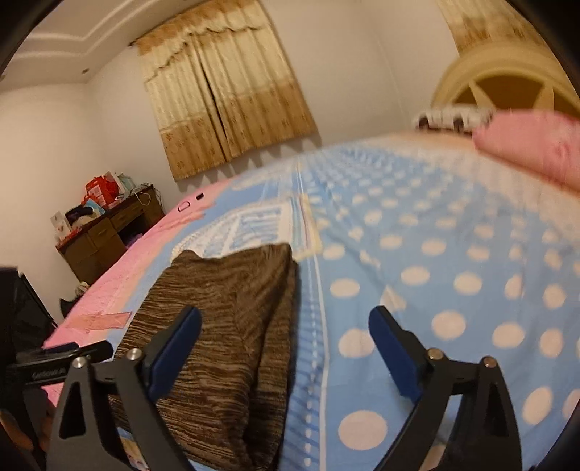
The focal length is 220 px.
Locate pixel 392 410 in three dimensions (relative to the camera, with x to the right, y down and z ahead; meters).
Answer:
(0.071, 0.107, 0.103)

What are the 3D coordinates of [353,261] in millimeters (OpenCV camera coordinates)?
(84, 17, 256)

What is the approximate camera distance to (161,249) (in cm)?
52.9

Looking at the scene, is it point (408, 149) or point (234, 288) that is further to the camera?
point (408, 149)

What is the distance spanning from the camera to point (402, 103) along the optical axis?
60.08 inches

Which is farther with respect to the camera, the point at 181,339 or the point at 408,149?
the point at 408,149

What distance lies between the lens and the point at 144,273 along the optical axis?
1.412 ft

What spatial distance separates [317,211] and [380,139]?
2.940 ft

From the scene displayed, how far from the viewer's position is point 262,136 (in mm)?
1824

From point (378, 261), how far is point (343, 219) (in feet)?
0.42

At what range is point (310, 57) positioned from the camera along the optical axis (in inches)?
56.82

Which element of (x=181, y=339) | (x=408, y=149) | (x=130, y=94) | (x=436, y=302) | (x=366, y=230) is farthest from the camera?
(x=130, y=94)

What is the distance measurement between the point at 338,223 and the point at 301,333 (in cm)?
20.6

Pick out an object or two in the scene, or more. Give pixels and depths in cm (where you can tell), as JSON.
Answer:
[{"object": "dotted blanket", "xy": [435, 289], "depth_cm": 17.3}, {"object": "pink rolled cover", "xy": [533, 145]}]

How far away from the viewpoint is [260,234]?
0.41 meters

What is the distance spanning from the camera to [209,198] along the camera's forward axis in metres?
0.95

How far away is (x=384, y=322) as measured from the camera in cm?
8.7

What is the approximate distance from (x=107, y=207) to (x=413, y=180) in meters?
2.22
